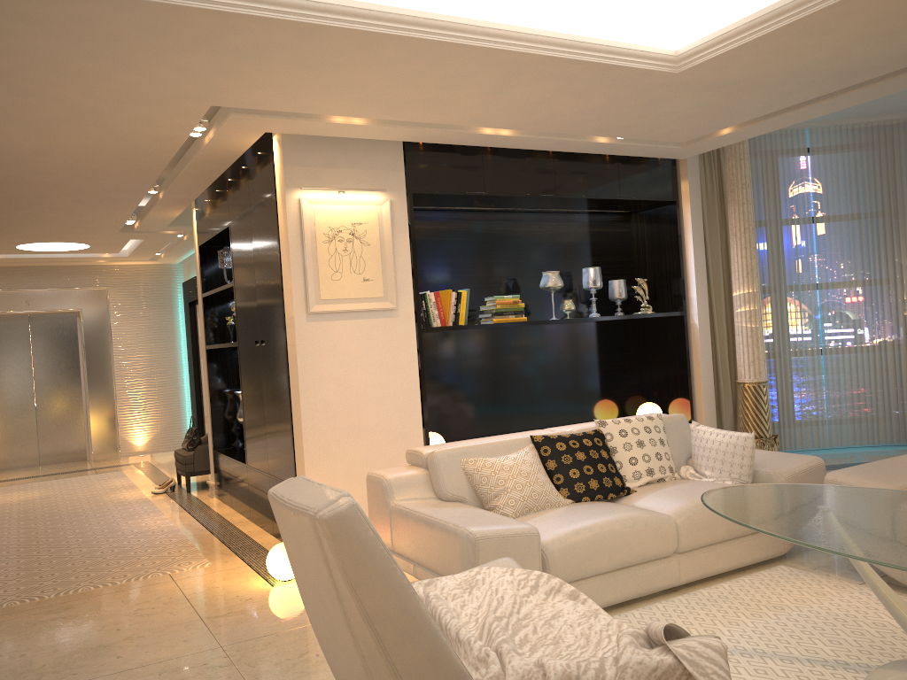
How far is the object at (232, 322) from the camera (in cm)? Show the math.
Edge pixels: (231, 302), (232, 342)
Real span: about 35.2 cm
Span in pixels = sqrt((232 - 231)^2 + (342 - 302)^2) = 40 px
Focal length: about 790 px
Depth = focal length * real span / span in pixels = 790 * 35.2 / 40 = 695.2 cm
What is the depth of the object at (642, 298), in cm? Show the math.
Edge pixels: (638, 277), (645, 313)
Real span: about 30.1 cm
Span in pixels = sqrt((645 - 638)^2 + (313 - 277)^2) = 37 px
Depth = focal length * real span / span in pixels = 790 * 30.1 / 37 = 642.7 cm
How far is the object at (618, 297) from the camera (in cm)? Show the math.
Edge pixels: (616, 279), (619, 316)
Real span: about 30.8 cm
Span in pixels = sqrt((619 - 616)^2 + (316 - 279)^2) = 37 px
Depth = focal length * real span / span in pixels = 790 * 30.8 / 37 = 657.6 cm
